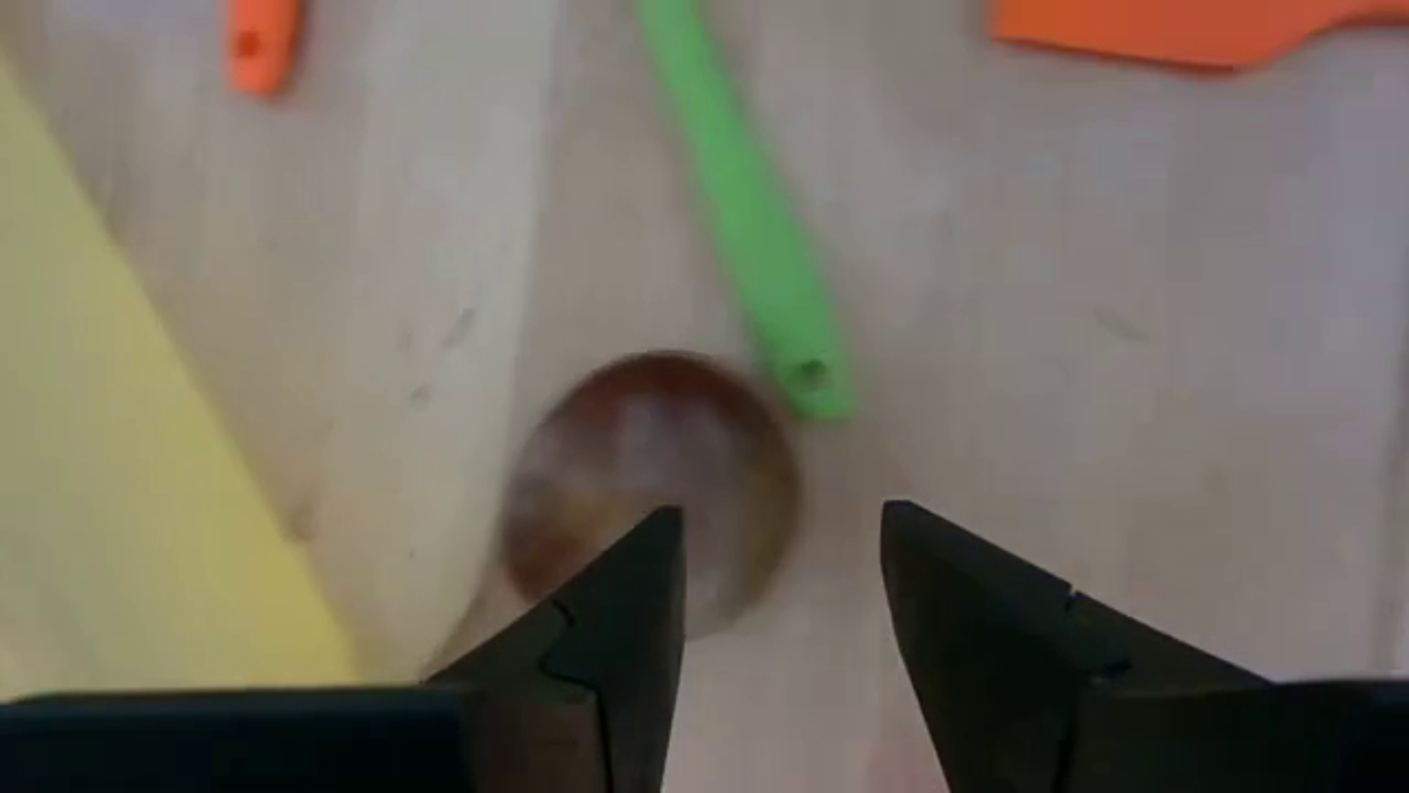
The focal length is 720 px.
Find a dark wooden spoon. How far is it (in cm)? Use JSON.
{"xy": [650, 476], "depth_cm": 15.1}
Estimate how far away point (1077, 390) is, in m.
0.153
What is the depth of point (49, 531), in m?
0.159
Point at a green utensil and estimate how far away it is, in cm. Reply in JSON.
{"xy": [745, 210], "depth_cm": 15.5}
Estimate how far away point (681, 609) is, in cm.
9.6
